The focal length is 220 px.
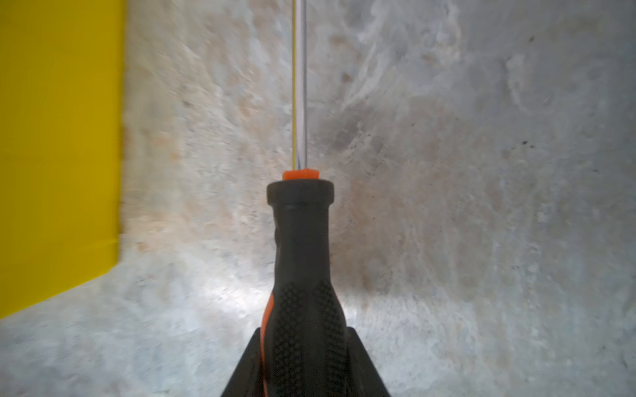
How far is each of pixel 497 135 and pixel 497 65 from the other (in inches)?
1.24

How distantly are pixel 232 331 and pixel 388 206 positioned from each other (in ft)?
0.403

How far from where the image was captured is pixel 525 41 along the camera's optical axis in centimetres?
10.6

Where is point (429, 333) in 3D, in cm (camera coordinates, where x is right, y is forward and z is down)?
(6.9, 12.8, 6.8)

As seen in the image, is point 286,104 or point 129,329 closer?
point 286,104

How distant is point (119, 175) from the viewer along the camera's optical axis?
0.139 m

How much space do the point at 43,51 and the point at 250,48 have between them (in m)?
0.086

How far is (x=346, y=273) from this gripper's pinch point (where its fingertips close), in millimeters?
45

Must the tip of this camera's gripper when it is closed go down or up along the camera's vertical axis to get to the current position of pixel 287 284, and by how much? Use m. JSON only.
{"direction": "up", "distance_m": 0.027}

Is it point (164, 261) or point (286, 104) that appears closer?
point (286, 104)

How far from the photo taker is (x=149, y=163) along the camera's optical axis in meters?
0.137

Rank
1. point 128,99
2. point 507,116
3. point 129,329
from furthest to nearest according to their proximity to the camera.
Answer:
point 129,329 > point 128,99 > point 507,116

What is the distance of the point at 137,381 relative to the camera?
16.1 centimetres

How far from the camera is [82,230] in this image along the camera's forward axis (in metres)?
0.121

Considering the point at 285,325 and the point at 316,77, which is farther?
the point at 316,77

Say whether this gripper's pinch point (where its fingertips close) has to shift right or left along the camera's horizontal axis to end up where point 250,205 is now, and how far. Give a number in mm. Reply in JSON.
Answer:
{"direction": "left", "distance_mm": 34}

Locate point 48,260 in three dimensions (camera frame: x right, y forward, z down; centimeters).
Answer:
(-12.5, 10.7, 2.4)

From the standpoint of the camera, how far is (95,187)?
125 millimetres

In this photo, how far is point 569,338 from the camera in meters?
0.119

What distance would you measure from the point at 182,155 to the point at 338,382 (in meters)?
0.133

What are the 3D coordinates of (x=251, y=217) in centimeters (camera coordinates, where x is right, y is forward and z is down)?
(-3.4, 13.3, 0.6)

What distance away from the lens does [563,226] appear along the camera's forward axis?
11.3 centimetres

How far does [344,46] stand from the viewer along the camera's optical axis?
116 millimetres

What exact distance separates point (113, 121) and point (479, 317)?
0.233m

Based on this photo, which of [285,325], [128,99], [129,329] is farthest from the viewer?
[129,329]

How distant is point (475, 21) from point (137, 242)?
0.222 metres

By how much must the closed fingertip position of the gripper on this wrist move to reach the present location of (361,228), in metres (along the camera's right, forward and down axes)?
(0.030, 0.032, -0.039)
